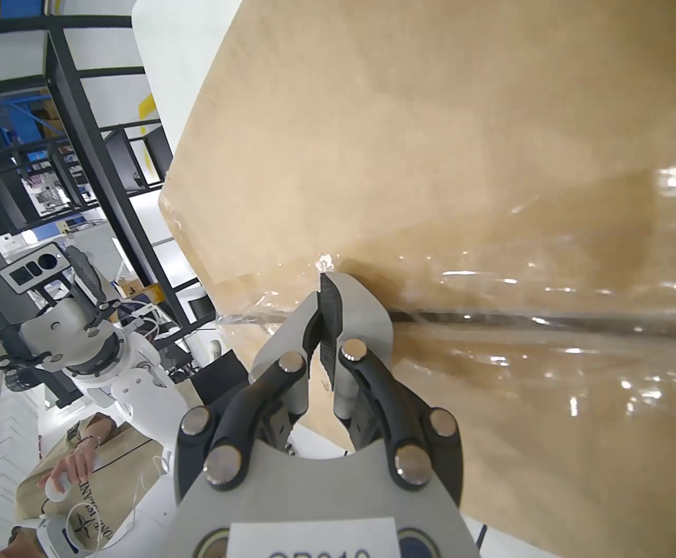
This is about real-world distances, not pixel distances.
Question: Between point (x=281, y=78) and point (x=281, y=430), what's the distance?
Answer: 0.121 metres.

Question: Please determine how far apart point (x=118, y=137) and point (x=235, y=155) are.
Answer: 1.553 metres.

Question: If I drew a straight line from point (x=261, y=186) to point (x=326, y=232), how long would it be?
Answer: 0.043 metres.

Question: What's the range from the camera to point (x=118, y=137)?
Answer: 1.158 metres.

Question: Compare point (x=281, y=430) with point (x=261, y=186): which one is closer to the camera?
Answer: Point (x=281, y=430).

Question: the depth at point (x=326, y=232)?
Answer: 0.117 metres.

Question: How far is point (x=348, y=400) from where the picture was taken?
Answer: 0.087 metres.

